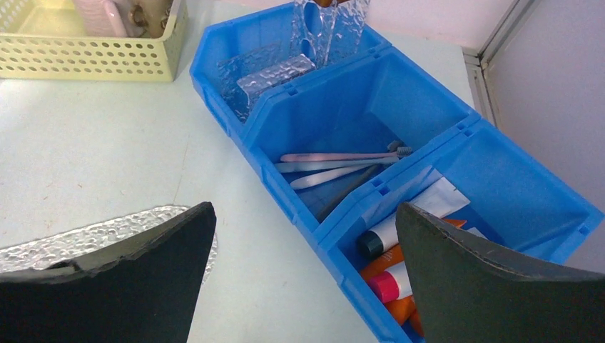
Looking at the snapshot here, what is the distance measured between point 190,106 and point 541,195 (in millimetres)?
471

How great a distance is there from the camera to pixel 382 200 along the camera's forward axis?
288 mm

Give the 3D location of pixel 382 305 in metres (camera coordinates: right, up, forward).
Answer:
(0.073, -0.124, 0.287)

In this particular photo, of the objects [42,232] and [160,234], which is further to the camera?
[42,232]

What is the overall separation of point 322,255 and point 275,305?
0.246ft

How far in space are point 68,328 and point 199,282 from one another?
70mm

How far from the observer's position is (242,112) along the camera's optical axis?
0.463 meters

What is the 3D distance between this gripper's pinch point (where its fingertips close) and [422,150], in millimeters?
214

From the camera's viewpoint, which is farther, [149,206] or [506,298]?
[149,206]

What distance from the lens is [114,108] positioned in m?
0.452

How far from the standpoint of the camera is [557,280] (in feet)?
0.180

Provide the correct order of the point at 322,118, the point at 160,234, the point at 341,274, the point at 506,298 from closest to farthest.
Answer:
the point at 506,298 < the point at 160,234 < the point at 341,274 < the point at 322,118

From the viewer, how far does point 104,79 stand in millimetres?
473

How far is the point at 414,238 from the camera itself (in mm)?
126

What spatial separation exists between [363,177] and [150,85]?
36.0cm

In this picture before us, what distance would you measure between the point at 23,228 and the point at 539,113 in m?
0.727

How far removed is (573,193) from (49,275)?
1.342 ft

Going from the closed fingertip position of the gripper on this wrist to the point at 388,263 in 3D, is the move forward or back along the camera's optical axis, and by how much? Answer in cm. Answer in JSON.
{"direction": "forward", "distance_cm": 17.9}

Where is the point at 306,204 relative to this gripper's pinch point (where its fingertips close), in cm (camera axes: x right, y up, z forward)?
(0.3, -2.4, 24.5)

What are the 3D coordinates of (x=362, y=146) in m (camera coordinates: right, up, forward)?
(0.086, 0.040, 0.456)

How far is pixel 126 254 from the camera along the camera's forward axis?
0.083 metres

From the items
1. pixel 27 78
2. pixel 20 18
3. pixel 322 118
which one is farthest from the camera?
pixel 20 18

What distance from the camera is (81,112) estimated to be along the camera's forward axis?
44.1 centimetres

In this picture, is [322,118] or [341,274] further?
[322,118]

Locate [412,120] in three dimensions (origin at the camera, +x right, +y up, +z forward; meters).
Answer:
(0.151, 0.074, 0.430)

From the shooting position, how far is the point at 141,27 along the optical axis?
1.631ft

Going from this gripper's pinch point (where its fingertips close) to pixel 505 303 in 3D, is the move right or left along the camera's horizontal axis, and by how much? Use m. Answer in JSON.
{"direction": "right", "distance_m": 0.046}
